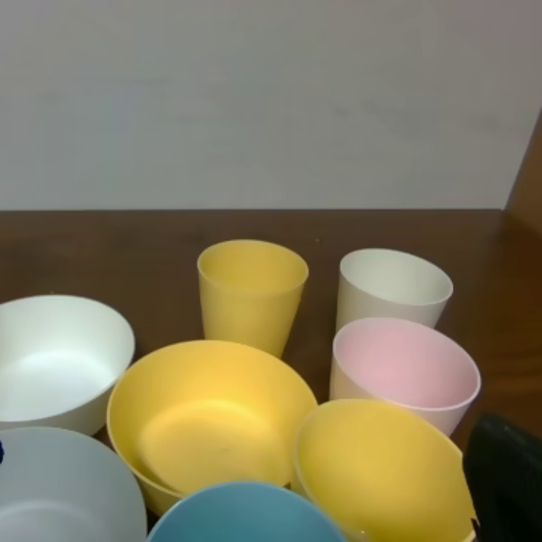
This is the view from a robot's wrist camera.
> What's the distance to the cups from the camera position, in inches? Round it. Number only.
12
> For my lab report, what is the width of the cups, in inches? Round it. Number only.
3
